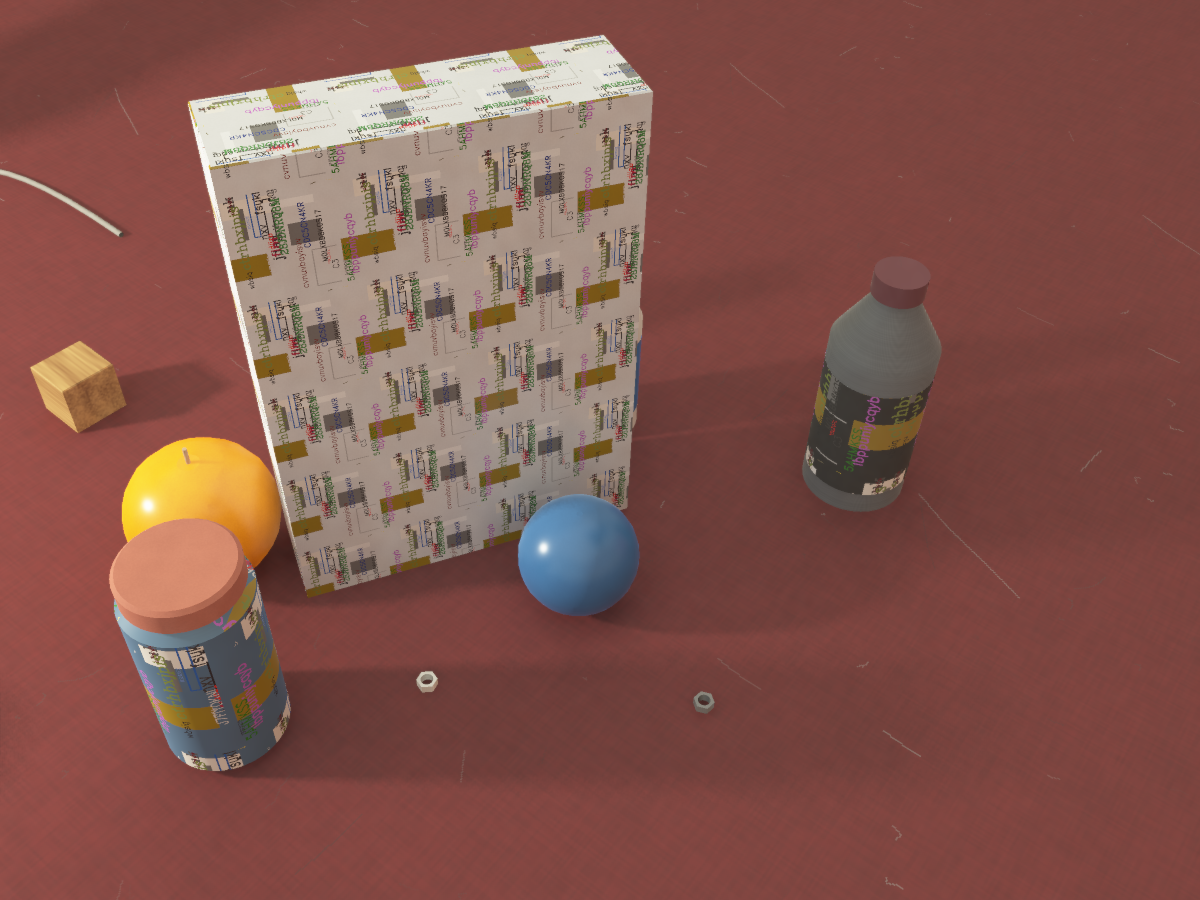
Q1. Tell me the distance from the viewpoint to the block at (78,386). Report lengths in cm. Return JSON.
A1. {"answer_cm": 74.9}

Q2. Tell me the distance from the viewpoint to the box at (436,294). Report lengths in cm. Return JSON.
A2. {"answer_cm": 56.9}

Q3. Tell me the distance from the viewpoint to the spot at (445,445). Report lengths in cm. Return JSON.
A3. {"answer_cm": 63.8}

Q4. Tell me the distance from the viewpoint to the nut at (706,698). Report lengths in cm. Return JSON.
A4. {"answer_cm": 63.5}

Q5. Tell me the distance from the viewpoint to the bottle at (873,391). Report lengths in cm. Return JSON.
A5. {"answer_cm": 67.0}

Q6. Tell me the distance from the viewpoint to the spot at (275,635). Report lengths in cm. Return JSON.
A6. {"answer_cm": 66.0}

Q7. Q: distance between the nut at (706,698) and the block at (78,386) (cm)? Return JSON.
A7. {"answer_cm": 43.2}

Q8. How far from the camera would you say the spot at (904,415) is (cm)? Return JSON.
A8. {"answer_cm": 68.3}

